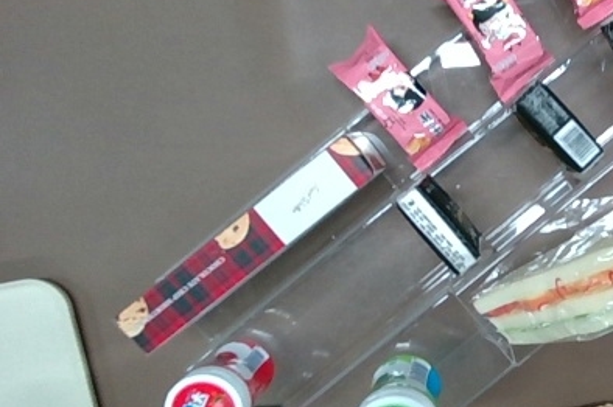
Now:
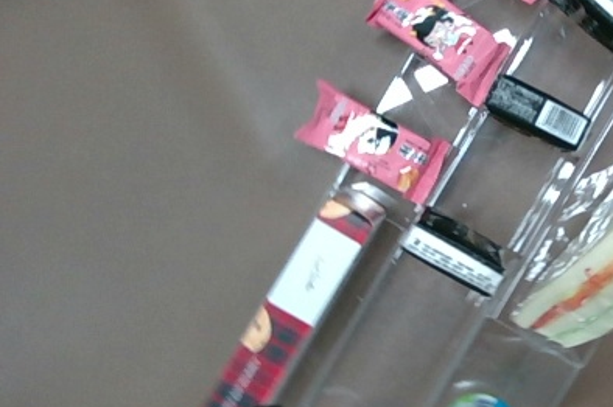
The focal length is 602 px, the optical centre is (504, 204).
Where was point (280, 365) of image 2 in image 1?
[242, 270]
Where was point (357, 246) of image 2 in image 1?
[353, 187]
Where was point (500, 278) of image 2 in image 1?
[473, 262]
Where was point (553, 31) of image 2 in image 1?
[595, 60]
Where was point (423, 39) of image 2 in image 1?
[478, 25]
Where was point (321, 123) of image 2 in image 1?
[358, 65]
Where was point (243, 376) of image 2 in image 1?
[205, 269]
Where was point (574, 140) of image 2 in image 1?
[582, 163]
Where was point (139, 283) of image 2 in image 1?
[132, 150]
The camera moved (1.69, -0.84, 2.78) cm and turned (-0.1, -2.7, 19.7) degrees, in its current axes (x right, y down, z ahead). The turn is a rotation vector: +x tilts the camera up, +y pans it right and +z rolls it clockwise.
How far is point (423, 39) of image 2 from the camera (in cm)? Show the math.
Same point in image 1: (478, 25)
Lens distortion: small
With the camera's turn undone = (478, 25) rotated by (0.1, 2.7, -19.7) degrees = (447, 39)
Shift in x = 447 - 423 = 24 px
Pixels from centre = 447 - 504 = -57 px
Depth = (focal length * move right - pixels from centre * move ahead) / shift = (602 * 1.69 - (-57) * 2.78) / 24 = (1017.38 - (-158.46)) / 24 = 1175.84 / 24 = 49.0 cm
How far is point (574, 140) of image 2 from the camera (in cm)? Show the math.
Same point in image 1: (582, 163)
Lens distortion: small
With the camera's turn undone = (582, 163) rotated by (0.1, 2.7, -19.7) degrees = (592, 133)
Shift in x = 592 - 574 = 18 px
Pixels from centre = 592 - 504 = 88 px
Depth = (focal length * move right - pixels from centre * move ahead) / shift = (602 * 1.69 - 88 * 2.78) / 18 = (1017.38 - 244.64) / 18 = 772.74 / 18 = 42.9 cm
